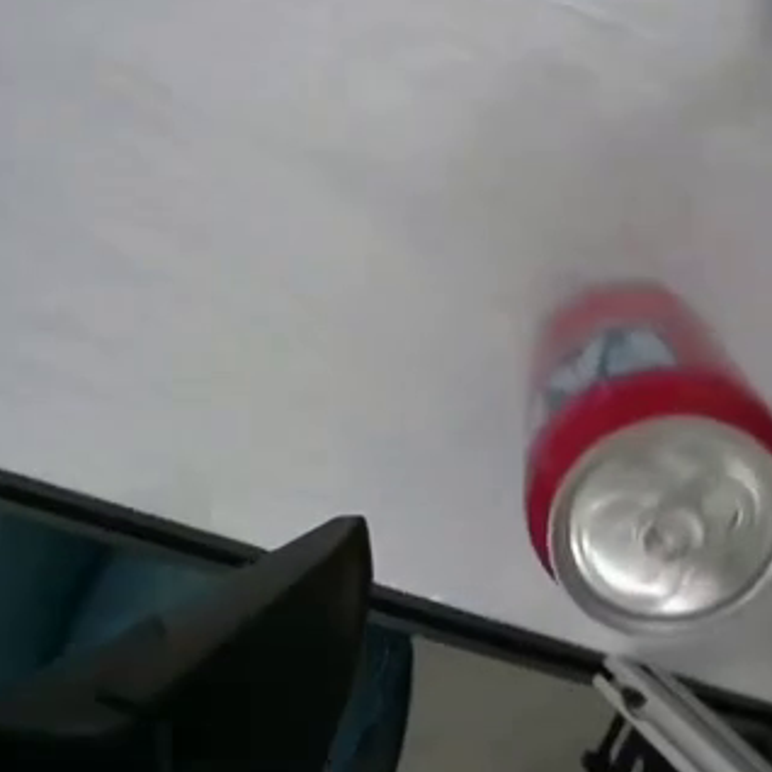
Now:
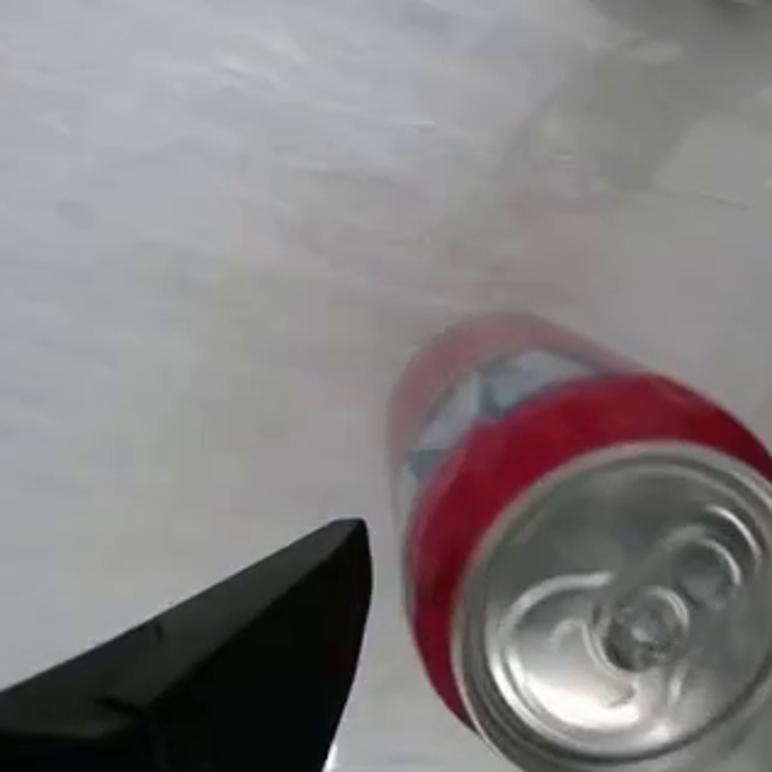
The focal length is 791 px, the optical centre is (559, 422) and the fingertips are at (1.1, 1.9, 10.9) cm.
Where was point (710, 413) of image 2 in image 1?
[753, 409]
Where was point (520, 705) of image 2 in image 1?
[584, 567]
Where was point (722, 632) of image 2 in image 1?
[726, 551]
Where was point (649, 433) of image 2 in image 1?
[704, 413]
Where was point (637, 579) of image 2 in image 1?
[674, 505]
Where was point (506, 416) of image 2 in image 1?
[611, 382]
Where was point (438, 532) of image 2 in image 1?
[551, 450]
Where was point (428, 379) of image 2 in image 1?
[568, 328]
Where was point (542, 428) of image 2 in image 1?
[632, 395]
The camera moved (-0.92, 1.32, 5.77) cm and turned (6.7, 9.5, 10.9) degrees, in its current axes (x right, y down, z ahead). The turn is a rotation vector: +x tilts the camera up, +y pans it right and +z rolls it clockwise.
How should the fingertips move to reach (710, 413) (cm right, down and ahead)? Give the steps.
In image 1: (753, 409)
Lens distortion: small
With the camera's turn undone = (753, 409) rotated by (-6.7, -9.5, -10.9) degrees = (622, 477)
Shift in x = 622 - 710 = -88 px
Pixels from centre = 622 - 559 = 63 px
Depth = (focal length · move right - pixels from centre · move ahead) / shift = (791 · (-0.92) - 63 · 5.77) / (-88) = (-727.72 - 363.51) / (-88) = -1091.23 / (-88) = 12.4 cm
Right of the camera = (x - centre x) · depth / focal length = (710 - 559) · 12.4 / 791 = 2.4 cm
Down from the camera = (y - centre y) · depth / focal length = (413 - 422) · 12.4 / 791 = -0.1 cm
From the fingertips = (right, down, depth) - fingertips = (2.4, -0.1, 12.4) - (1.1, 1.9, 10.9) = (1.3, -2.0, 1.5) cm
Between the fingers? no
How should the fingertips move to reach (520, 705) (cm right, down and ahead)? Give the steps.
In image 1: (584, 567)
Lens distortion: small
With the camera's turn undone = (584, 567) rotated by (-6.7, -9.5, -10.9) degrees = (489, 671)
Shift in y = 671 - 705 = -34 px
Pixels from centre = 671 - 422 = 249 px
Depth = (focal length · move down - pixels from centre · move ahead) / shift = (791 · 1.32 - 249 · 5.77) / (-34) = (1044.12 - 1436.73) / (-34) = -392.61 / (-34) = 11.5 cm
Right of the camera = (x - centre x) · depth / focal length = (520 - 559) · 11.5 / 791 = -0.6 cm
Down from the camera = (y - centre y) · depth / focal length = (705 - 422) · 11.5 / 791 = 4.1 cm
From the fingertips = (right, down, depth) - fingertips = (-0.6, 4.1, 11.5) - (1.1, 1.9, 10.9) = (-1.7, 2.2, 0.6) cm
Between the fingers? no
